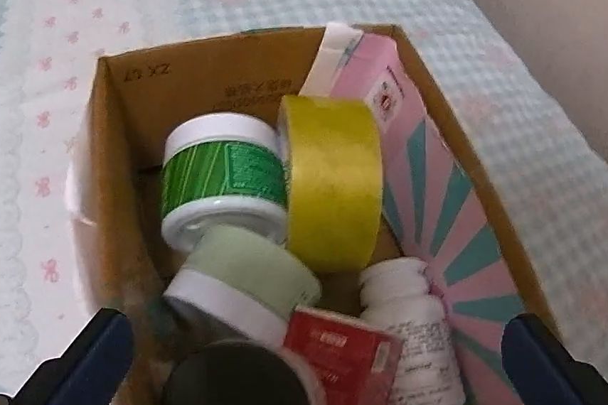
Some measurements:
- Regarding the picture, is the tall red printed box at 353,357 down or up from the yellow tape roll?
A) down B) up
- A
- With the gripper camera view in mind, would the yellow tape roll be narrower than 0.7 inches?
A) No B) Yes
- A
